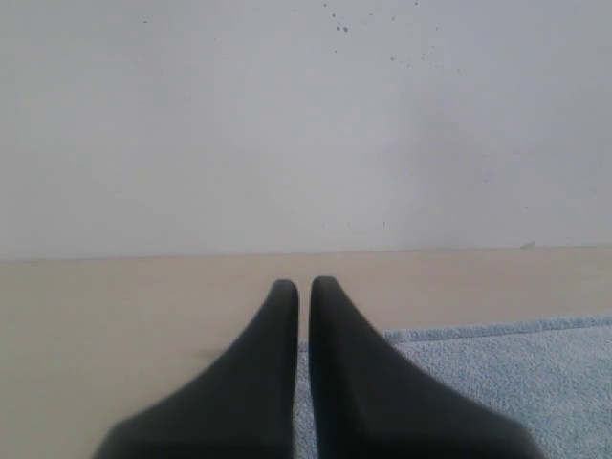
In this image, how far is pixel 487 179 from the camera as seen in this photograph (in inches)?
26.87

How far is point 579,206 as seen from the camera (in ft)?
2.296

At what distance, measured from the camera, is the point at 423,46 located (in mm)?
617

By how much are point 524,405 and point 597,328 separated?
17.4 centimetres

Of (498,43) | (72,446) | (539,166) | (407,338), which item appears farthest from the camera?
(539,166)

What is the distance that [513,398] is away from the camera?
423 millimetres

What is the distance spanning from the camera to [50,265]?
0.690 metres

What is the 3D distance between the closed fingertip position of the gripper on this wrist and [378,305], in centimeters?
47.0

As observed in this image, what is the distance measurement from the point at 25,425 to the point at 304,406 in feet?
0.766

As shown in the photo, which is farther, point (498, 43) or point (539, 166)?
point (539, 166)

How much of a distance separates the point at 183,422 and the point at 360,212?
64.8cm

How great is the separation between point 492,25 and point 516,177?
21.3cm

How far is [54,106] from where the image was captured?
63.3 cm

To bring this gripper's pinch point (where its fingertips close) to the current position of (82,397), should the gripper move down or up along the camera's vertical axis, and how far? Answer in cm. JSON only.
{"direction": "down", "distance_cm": 13.8}

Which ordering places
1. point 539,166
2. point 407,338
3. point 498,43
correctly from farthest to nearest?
point 539,166 > point 498,43 > point 407,338

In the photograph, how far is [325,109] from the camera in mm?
642

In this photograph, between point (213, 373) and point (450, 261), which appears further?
point (450, 261)

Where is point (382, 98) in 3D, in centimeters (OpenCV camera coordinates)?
(10.7, -14.8, 64.0)

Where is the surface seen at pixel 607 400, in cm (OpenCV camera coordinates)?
(26.9, 17.0, 42.0)

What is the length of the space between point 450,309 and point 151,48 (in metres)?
0.497

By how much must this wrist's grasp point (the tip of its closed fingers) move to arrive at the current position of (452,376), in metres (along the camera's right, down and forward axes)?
(0.140, 0.128, 0.332)

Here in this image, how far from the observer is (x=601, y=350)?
48.7 centimetres

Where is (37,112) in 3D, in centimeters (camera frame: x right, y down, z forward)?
(-35.6, -12.8, 63.5)

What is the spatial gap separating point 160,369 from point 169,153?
0.309 m

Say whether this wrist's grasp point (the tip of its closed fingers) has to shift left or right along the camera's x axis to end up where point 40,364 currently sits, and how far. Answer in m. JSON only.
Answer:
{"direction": "left", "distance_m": 0.264}

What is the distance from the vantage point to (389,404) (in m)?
0.063

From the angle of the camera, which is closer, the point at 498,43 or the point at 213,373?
the point at 213,373
